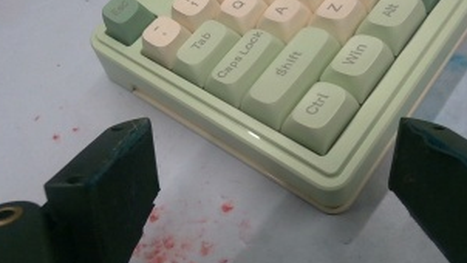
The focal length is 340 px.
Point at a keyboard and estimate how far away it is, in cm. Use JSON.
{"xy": [289, 62], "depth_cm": 12.0}
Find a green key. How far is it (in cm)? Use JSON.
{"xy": [127, 17], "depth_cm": 14.6}
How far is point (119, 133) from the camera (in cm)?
9.3
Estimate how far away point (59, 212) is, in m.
0.071
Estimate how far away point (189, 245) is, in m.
0.131
